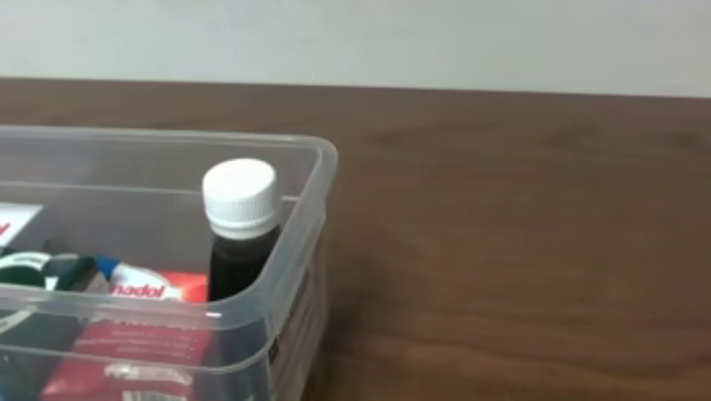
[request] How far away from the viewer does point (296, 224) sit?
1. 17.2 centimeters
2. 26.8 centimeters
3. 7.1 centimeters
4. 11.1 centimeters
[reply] 2.
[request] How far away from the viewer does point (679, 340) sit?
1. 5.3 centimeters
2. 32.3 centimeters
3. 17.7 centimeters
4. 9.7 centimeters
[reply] 2.
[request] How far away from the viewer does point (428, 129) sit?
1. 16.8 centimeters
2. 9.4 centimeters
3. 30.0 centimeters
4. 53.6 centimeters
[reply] 4.
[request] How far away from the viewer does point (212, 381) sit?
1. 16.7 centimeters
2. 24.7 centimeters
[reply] 2.
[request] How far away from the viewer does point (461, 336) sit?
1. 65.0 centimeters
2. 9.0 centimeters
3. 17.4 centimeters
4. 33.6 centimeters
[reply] 4.
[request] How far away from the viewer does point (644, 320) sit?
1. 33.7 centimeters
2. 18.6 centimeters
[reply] 1.
